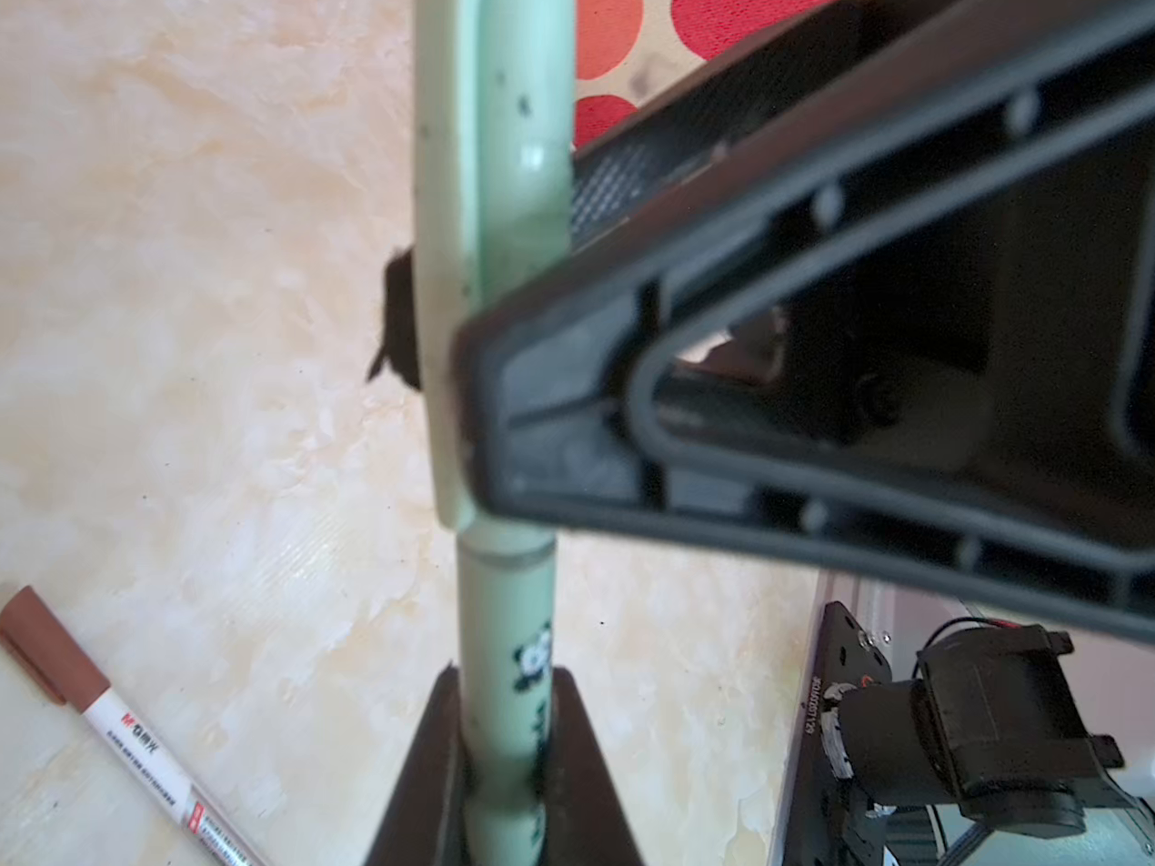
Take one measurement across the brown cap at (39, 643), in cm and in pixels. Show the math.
True size ≈ 4.1 cm
Endpoints: (6, 603), (90, 705)
Size in the image = √((90 - 6)² + (705 - 603)²) = 132 px
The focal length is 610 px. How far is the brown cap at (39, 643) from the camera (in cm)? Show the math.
Depth = focal length · true size / size in the image = 610 · 4.1 / 132 = 18.9 cm
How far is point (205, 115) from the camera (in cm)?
35.4
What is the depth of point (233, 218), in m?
0.332
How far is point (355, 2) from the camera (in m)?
0.501
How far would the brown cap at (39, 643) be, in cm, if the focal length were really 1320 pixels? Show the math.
Depth = focal length · true size / size in the image = 1320 · 4.1 / 132 = 41.0 cm
